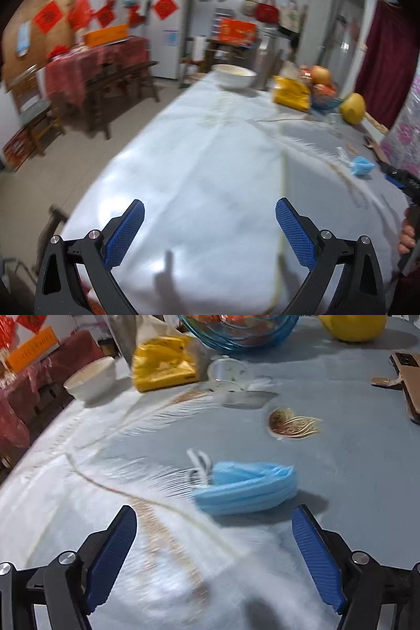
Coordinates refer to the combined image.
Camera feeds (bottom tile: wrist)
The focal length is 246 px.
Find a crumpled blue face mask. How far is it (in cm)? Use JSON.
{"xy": [245, 488], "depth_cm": 15.0}
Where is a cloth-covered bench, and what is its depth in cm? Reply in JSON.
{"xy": [393, 491], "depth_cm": 14.5}
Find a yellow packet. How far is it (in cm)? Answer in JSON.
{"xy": [164, 362], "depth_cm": 36.7}
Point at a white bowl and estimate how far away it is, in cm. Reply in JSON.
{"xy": [90, 378], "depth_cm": 40.3}
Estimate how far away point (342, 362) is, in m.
0.30
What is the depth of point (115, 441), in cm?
30.0
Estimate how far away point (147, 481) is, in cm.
22.9
